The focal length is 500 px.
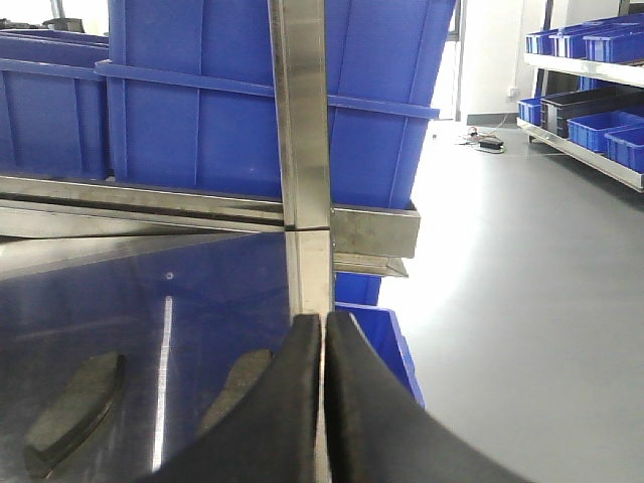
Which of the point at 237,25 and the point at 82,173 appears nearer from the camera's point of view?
the point at 237,25

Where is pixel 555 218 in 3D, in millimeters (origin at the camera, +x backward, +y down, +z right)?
(-2956, -38, 1393)

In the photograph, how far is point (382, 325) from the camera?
1.256 metres

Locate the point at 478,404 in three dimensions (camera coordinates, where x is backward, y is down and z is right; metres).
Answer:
(-1.595, 0.573, 0.504)

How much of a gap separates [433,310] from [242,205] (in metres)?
1.581

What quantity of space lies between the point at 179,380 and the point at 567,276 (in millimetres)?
2326

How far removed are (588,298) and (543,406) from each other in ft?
2.508

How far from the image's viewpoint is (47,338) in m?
0.434

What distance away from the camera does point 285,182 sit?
63.8cm

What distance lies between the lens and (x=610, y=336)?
6.177 feet

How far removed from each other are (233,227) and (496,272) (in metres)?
1.983

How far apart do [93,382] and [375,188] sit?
48.4 centimetres

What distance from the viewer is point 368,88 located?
68.5 centimetres

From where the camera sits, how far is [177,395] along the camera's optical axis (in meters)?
0.361

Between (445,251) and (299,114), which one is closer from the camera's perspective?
(299,114)

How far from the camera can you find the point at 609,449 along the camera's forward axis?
140.0cm

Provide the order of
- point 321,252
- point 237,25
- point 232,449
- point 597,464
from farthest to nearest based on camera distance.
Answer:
point 597,464
point 237,25
point 321,252
point 232,449

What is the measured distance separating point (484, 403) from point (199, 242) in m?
1.303

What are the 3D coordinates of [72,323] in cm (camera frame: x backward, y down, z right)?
(-45.5, 9.0, -22.6)

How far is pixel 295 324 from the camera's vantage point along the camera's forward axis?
0.120m

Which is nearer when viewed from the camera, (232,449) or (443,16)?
(232,449)

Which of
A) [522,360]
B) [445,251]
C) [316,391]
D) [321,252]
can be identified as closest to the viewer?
[316,391]

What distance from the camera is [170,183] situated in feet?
2.403
